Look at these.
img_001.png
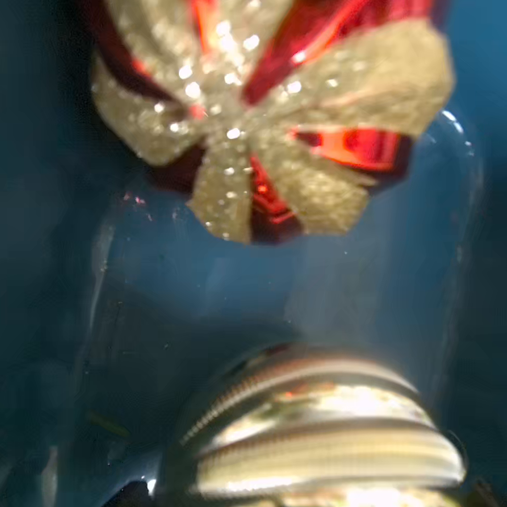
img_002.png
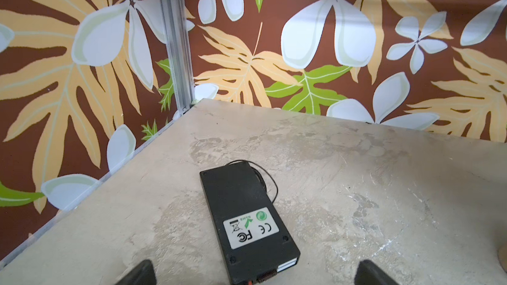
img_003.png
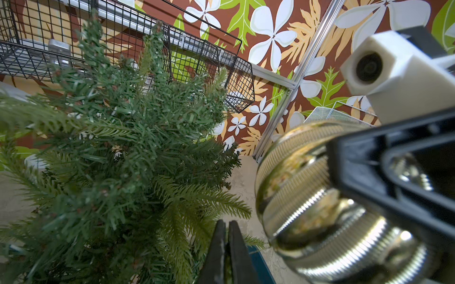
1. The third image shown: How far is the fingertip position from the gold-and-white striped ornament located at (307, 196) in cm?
5.7 cm
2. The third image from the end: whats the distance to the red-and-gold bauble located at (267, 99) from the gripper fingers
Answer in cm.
9.0 cm
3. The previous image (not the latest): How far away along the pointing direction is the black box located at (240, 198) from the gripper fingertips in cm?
12.7 cm
